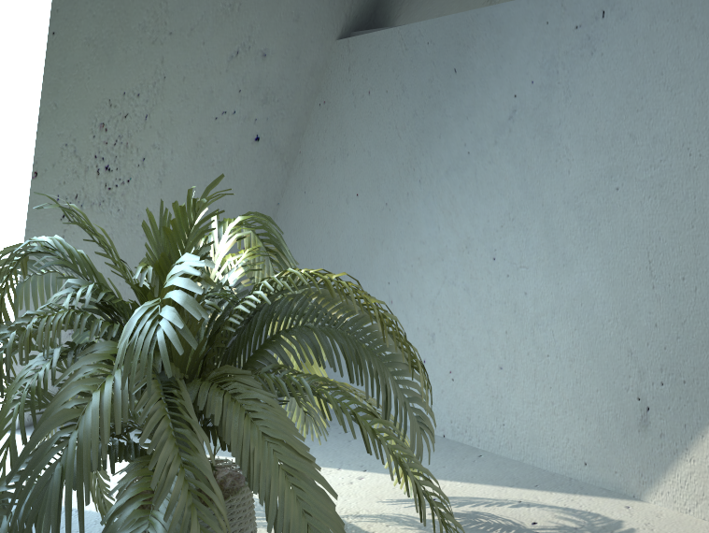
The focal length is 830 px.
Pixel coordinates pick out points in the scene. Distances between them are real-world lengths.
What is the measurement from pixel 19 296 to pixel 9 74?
77 centimetres

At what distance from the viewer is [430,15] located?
2443 millimetres

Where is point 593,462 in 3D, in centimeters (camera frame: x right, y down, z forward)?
(60, 49, 214)

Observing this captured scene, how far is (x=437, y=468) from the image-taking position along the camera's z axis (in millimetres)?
2319

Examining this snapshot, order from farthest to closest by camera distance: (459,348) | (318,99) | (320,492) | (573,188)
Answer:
(318,99), (459,348), (573,188), (320,492)

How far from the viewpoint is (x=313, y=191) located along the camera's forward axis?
9.25 ft

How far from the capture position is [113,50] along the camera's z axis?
6.98 ft

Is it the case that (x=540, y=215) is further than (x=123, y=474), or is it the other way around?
(x=123, y=474)

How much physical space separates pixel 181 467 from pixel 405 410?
1.80 feet

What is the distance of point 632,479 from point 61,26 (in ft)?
5.85

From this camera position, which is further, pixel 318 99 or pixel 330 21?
pixel 318 99

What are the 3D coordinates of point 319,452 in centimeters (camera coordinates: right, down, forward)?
(-10, 56, 250)

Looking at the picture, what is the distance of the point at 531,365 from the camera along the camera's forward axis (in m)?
2.24

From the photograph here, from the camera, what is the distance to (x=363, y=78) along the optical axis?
253cm

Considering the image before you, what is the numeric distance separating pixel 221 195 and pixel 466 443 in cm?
133

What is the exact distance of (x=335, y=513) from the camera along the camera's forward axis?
1.33 metres

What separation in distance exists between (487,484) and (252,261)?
87 cm

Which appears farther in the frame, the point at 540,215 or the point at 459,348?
the point at 459,348

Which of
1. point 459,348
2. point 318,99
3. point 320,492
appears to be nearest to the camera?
point 320,492

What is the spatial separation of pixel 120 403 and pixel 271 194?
169cm

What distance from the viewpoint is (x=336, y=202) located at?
2.73m

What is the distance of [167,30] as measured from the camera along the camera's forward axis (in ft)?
7.18

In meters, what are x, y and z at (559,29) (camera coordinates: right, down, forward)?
(0.49, -0.56, 1.99)
